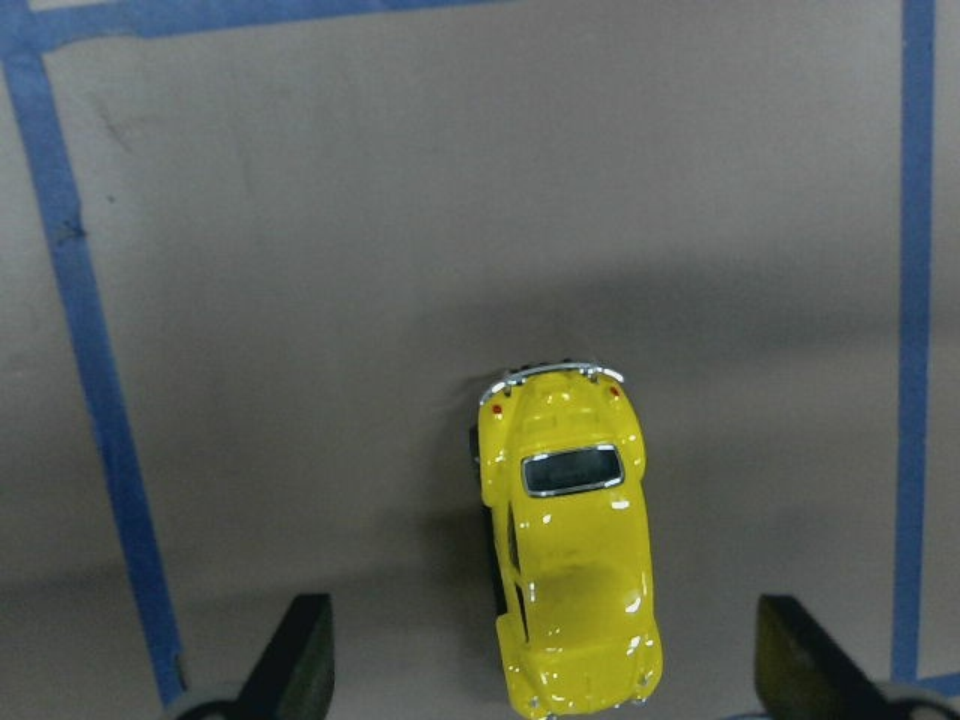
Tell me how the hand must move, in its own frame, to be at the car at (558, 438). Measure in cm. Right 0.7 centimetres; up 3.4 centimetres; forward 2.8 centimetres
